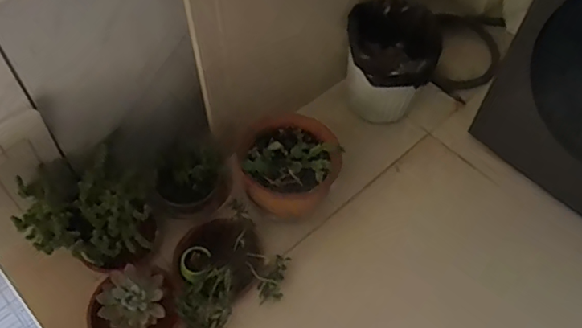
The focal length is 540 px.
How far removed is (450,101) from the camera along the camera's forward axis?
1.664 metres

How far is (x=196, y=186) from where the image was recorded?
1390 millimetres

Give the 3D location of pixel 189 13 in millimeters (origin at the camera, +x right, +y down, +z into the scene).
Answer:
(-214, -318, 1134)

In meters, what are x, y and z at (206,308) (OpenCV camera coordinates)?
(-0.188, 0.324, 1.204)

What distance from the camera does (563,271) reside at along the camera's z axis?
4.542ft

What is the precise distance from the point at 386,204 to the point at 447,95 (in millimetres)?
453

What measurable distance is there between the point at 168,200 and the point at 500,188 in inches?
35.18

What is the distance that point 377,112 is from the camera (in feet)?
5.119

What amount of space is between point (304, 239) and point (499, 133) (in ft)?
1.948

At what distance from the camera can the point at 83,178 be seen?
1191mm

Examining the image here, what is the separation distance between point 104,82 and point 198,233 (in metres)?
0.421

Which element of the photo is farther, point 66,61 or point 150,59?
point 150,59

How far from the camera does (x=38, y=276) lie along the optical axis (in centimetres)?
122.8

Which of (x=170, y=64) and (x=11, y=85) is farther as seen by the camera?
(x=170, y=64)

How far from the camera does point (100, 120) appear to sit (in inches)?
47.17

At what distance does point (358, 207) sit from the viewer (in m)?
1.451

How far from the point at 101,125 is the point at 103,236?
9.94 inches

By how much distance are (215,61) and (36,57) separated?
41.7 centimetres

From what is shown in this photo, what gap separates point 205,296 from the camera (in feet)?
3.938

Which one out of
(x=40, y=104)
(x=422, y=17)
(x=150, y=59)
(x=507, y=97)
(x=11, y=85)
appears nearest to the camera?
(x=11, y=85)

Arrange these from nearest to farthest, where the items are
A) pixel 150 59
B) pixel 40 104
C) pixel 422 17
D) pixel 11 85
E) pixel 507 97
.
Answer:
pixel 11 85 < pixel 40 104 < pixel 150 59 < pixel 507 97 < pixel 422 17

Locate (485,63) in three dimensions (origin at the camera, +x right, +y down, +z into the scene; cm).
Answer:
(63.8, -32.7, 176.1)

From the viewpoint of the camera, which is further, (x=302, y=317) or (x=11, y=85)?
(x=302, y=317)
